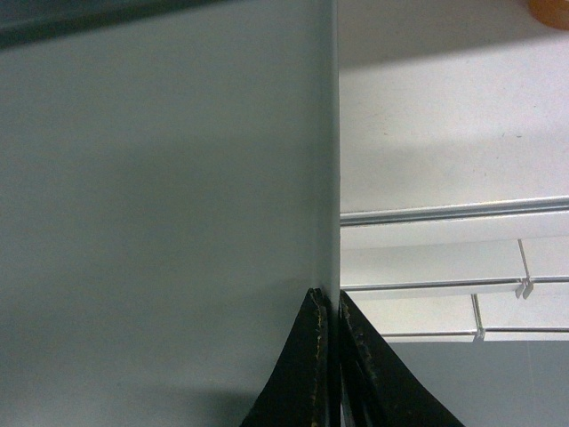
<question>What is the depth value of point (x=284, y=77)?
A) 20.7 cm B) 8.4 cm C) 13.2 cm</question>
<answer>C</answer>
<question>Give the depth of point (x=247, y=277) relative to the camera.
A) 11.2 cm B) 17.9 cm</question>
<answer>A</answer>
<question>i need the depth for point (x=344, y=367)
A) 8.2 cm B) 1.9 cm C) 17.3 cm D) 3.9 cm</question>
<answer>A</answer>
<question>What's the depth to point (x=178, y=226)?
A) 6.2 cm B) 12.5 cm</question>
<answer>B</answer>
